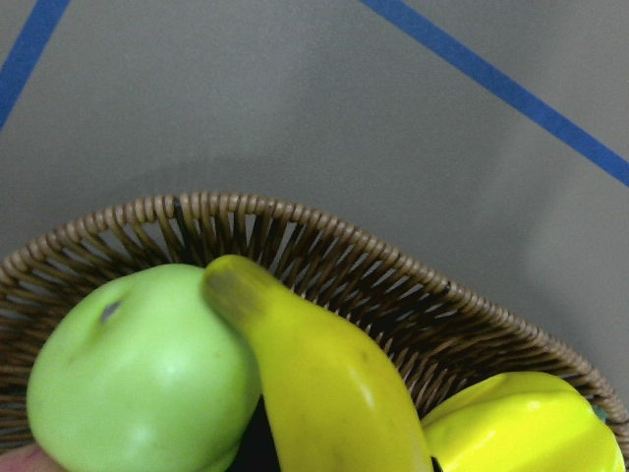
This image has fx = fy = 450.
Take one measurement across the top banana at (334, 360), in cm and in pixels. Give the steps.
Real size ≈ 3.2 cm
Edges: (263, 391), (374, 343)
Size in pixels = √((374 − 263)² + (391 − 343)²) = 121 px
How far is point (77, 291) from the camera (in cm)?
16.6
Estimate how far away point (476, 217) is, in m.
0.216
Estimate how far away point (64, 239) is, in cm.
14.7
